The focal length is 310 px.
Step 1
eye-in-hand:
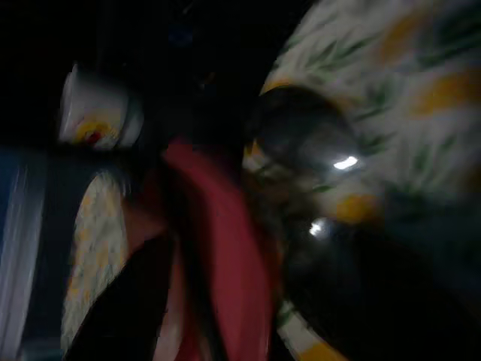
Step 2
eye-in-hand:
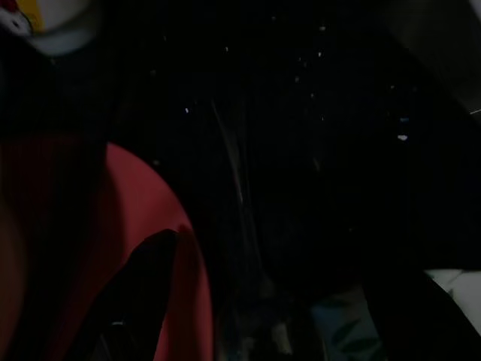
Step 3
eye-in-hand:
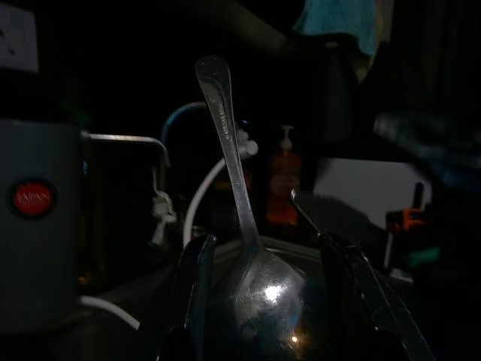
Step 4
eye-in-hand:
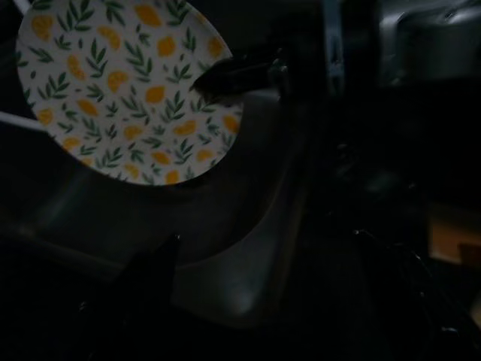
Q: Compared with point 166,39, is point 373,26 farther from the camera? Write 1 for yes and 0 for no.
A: 0
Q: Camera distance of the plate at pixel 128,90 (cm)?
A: Close to 24.9 cm.
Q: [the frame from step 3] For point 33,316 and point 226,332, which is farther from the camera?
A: The more distant is point 33,316.
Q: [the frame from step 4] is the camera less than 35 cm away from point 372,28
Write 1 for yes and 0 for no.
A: 1
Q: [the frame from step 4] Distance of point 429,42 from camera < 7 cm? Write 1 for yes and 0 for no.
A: 0
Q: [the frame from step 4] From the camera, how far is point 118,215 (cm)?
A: The camera is 41.5 cm from point 118,215.
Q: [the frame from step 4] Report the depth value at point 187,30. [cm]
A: That's 21.2 cm.
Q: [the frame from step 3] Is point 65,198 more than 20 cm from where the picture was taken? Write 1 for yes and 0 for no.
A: 1
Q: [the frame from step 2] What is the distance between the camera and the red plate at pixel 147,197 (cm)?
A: I'd estimate 14.0 cm.
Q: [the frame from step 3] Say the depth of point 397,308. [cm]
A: It's 6.9 cm away.
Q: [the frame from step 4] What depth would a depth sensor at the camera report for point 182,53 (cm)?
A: 22.5 cm, roughly.
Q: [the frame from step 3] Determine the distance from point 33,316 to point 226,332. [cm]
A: roughly 36.8 cm
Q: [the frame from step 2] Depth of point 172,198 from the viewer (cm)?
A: Somewhere near 13.4 cm.
